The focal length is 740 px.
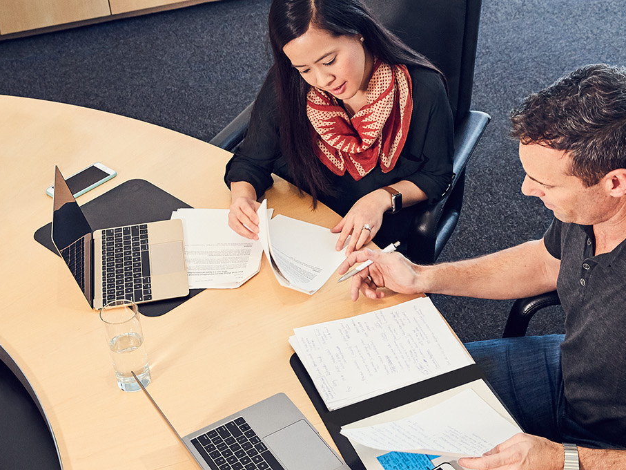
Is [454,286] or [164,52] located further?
[164,52]

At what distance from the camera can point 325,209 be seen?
1700 mm

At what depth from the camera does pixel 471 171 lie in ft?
9.69

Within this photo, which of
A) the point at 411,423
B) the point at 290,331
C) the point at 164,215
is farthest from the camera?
the point at 164,215

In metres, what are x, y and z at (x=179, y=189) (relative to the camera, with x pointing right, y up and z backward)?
(-0.32, 0.11, -1.77)

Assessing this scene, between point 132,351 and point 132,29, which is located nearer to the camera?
point 132,351

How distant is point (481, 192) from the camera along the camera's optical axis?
9.33 feet

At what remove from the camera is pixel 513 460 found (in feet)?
3.59

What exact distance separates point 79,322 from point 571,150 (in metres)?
0.95

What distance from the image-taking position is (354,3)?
63.3 inches

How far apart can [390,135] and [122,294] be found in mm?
721

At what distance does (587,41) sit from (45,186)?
290 centimetres

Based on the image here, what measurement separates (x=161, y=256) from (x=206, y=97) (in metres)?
2.04

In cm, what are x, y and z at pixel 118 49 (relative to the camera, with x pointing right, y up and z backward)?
(-101, 96, -387)

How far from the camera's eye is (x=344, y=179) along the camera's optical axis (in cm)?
185

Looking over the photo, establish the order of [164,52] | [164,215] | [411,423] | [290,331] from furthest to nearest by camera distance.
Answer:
1. [164,52]
2. [164,215]
3. [290,331]
4. [411,423]

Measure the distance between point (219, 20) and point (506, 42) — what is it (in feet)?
5.14

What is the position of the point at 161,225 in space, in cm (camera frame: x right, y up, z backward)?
(-33, 2, -164)

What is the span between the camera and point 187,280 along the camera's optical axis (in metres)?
1.51

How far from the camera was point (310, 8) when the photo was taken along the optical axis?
155cm

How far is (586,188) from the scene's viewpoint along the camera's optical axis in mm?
1163

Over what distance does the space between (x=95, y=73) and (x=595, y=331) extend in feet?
9.92

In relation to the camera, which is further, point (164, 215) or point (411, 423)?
point (164, 215)
